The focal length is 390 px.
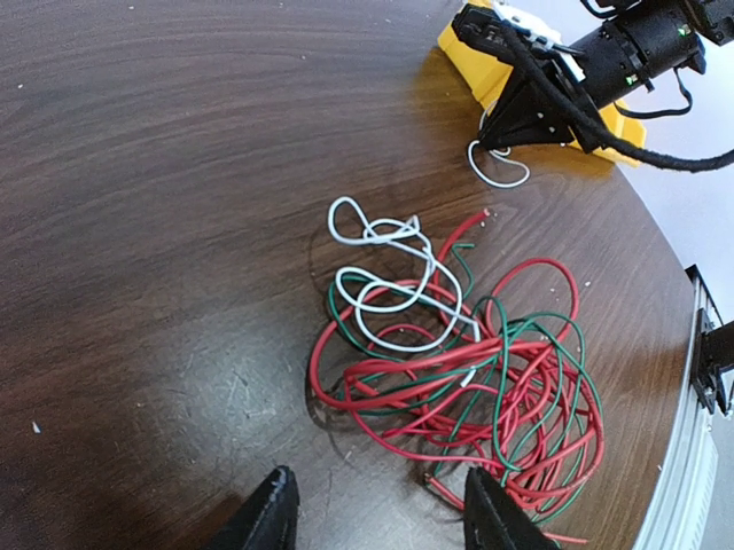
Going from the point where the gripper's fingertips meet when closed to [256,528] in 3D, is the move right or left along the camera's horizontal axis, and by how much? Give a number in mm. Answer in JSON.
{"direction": "left", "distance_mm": 25}

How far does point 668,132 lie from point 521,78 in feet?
1.52

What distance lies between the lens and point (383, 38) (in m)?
0.34

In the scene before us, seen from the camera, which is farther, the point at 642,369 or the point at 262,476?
the point at 642,369

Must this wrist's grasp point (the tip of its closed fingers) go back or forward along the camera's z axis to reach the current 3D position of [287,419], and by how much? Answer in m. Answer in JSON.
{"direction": "forward", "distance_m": 0.056}

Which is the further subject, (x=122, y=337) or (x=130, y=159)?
(x=130, y=159)

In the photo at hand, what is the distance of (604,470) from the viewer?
0.22m

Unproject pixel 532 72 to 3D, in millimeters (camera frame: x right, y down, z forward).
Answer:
(108, -148, 224)

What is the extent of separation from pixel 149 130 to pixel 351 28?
24.9 cm

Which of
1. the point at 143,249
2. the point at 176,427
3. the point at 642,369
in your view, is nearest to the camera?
the point at 176,427

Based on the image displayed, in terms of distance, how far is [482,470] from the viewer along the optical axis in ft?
0.29

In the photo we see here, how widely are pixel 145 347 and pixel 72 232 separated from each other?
66 millimetres

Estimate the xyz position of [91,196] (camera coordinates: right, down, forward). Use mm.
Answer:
(-136, -43, 146)

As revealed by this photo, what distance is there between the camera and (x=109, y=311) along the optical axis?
0.433 feet

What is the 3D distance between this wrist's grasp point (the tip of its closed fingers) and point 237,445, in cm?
7.0

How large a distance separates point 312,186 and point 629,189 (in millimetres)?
542

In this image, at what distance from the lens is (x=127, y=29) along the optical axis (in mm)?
198

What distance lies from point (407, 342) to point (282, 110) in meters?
0.17

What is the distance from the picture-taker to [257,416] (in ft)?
0.47

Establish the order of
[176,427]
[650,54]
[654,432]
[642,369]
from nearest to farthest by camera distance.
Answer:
[176,427] → [650,54] → [654,432] → [642,369]

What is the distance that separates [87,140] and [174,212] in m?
0.07

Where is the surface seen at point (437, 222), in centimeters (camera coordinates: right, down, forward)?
(3.9, -4.1, 24.4)

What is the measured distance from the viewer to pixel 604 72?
0.713 feet

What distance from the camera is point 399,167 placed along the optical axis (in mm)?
252

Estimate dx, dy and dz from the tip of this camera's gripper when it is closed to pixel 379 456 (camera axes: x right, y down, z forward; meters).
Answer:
(0.000, 0.022, 0.066)

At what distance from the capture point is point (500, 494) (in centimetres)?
7.5

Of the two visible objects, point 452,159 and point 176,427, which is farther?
point 452,159
